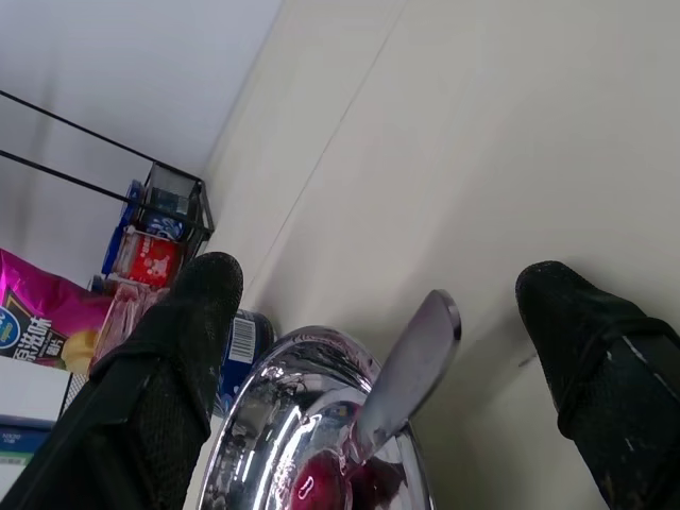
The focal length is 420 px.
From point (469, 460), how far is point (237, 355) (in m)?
0.140

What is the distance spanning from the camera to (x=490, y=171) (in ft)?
0.463

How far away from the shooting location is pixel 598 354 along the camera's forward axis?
6.7cm

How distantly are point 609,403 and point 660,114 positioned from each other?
0.075 metres

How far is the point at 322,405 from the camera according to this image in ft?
0.554

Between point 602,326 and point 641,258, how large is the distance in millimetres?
37

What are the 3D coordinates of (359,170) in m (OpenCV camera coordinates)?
(0.012, -0.044, 0.222)

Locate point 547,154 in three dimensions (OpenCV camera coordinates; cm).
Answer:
(6.3, -3.0, 12.4)

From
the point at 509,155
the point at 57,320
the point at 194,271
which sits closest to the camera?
the point at 194,271

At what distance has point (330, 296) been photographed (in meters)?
0.203

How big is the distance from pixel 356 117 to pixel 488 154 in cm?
12.2

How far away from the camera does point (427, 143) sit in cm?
17.8

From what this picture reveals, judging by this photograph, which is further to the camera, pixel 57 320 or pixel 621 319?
pixel 57 320

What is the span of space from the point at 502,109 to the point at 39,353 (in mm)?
536

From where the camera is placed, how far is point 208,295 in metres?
0.083

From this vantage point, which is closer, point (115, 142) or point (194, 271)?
point (194, 271)

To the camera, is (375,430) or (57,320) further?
(57,320)

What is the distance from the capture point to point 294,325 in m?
0.224

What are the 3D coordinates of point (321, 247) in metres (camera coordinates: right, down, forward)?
(-0.008, -0.004, 0.228)

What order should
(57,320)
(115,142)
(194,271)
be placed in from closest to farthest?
(194,271) < (57,320) < (115,142)

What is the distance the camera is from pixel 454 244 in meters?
0.143

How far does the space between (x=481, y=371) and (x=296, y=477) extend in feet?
0.307

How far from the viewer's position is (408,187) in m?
0.178
